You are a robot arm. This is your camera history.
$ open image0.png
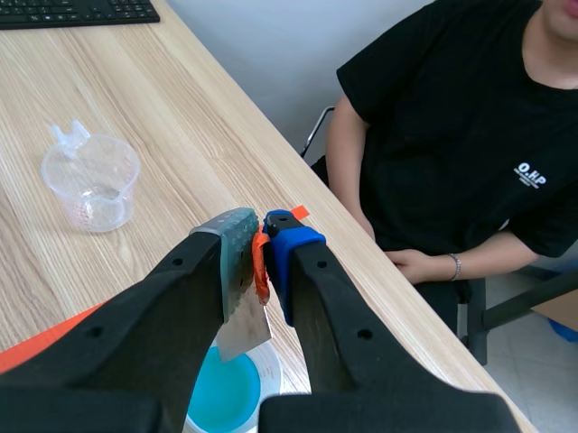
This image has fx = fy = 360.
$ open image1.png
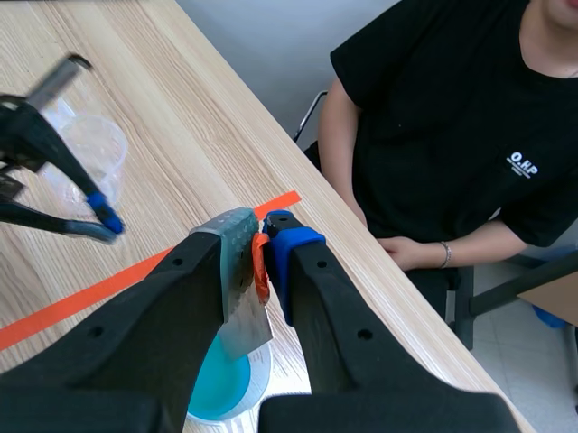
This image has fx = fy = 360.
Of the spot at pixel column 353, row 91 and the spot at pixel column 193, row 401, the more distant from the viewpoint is the spot at pixel column 353, row 91.
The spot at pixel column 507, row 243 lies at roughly 0.689 m from the camera.
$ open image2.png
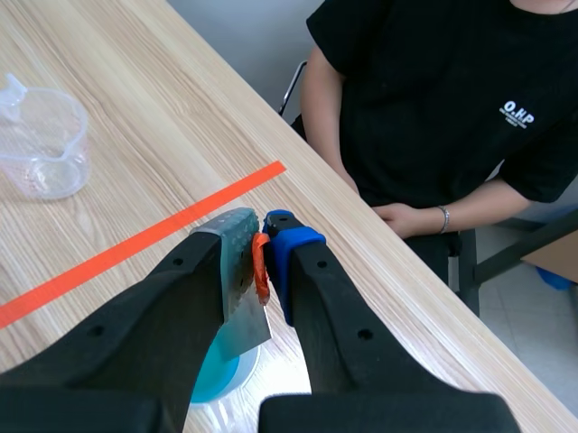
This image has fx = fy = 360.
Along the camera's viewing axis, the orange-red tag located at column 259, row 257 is 0.115 m out.
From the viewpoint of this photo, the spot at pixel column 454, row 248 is 0.746 m away.
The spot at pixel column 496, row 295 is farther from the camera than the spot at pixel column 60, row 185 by 1.111 m.
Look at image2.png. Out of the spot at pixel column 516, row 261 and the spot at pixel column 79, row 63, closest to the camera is the spot at pixel column 79, row 63.
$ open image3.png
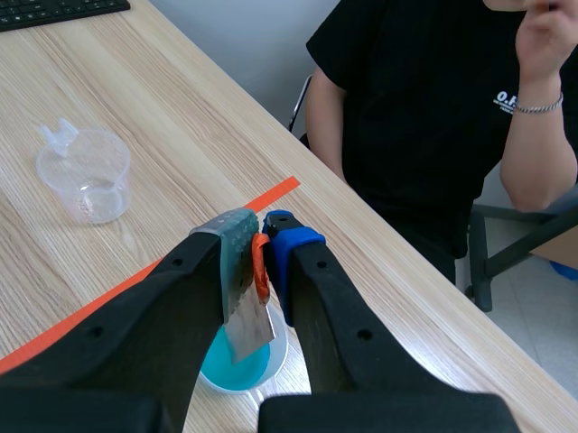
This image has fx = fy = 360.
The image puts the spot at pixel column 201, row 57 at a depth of 0.660 m.
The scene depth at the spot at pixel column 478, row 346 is 0.482 m.
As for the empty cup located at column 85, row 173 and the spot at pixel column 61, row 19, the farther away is the spot at pixel column 61, row 19.
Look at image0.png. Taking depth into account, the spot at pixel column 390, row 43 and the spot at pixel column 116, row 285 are 0.603 m apart.
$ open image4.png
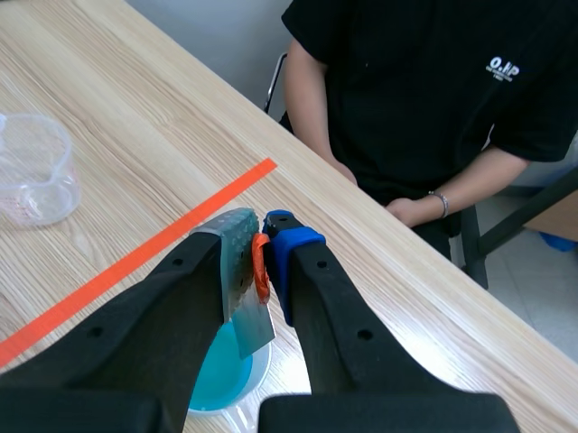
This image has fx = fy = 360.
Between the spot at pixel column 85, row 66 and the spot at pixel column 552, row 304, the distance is 1.736 m.
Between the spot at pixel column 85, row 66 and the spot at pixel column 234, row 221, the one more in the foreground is the spot at pixel column 234, row 221.
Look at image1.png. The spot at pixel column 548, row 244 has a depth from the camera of 0.698 m.
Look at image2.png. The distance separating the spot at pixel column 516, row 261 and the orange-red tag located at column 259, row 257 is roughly 1.284 m.
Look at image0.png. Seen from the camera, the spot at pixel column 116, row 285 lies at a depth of 0.398 m.
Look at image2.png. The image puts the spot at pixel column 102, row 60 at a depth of 0.509 m.
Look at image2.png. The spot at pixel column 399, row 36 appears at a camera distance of 0.576 m.
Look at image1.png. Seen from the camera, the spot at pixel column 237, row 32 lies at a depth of 0.846 m.
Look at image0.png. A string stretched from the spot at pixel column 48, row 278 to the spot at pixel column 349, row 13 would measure 0.771 m.
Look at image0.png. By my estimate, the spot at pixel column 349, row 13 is 0.789 m from the camera.
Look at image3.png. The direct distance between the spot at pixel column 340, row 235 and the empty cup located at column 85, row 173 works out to 0.359 m.
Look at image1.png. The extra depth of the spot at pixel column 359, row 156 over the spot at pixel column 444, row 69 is 0.123 m.
